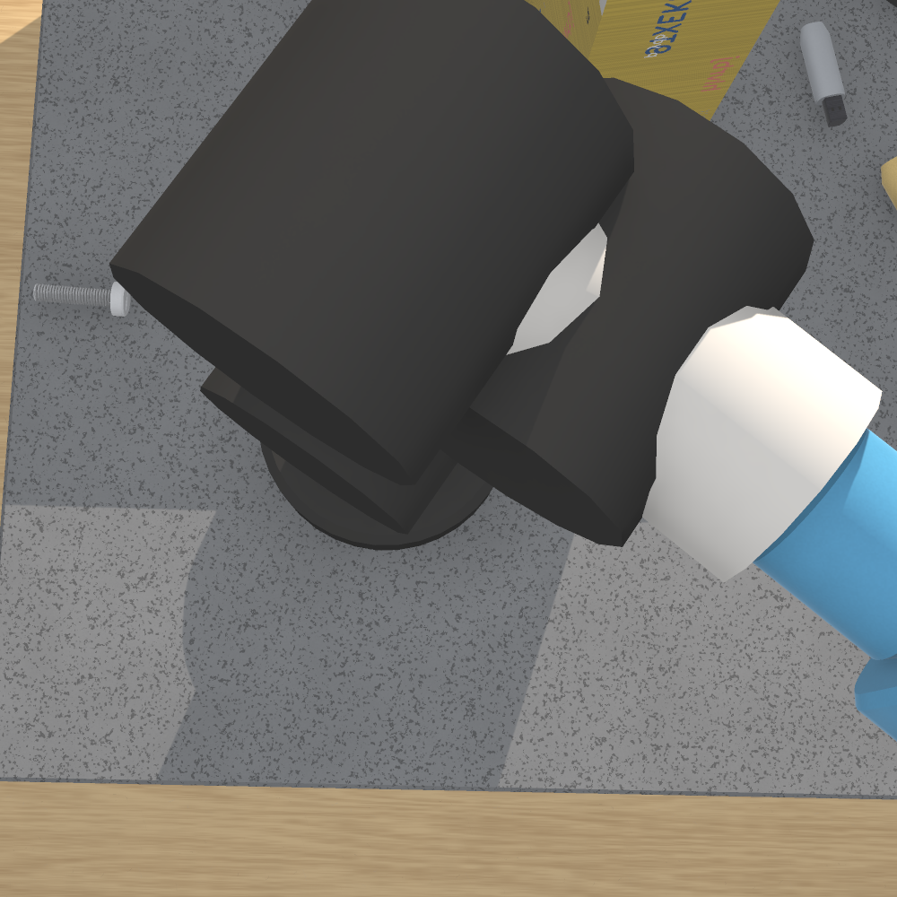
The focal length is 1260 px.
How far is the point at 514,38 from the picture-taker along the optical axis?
0.251 metres

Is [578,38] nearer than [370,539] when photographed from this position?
Yes

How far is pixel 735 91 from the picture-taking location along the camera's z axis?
1.943 feet

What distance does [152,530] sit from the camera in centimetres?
55.0

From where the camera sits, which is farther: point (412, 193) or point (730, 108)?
point (730, 108)

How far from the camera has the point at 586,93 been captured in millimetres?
259

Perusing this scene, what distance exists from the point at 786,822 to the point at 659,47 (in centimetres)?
104.4

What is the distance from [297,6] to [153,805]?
94.0cm

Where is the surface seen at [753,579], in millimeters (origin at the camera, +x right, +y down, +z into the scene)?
(135, 58, 556)

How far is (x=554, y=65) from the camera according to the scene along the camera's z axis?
25.5 cm

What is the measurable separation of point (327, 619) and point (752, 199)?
1.015ft

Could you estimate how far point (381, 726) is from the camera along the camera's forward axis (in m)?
0.540

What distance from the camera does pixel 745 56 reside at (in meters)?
0.488

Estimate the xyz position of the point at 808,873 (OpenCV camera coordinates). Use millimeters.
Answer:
(376, 443, 1310)

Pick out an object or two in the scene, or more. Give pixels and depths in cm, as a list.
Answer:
- plug (823, 72): 58.3 cm

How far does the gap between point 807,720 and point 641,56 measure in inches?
11.37

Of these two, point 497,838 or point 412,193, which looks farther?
point 497,838

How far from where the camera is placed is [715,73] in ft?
1.639
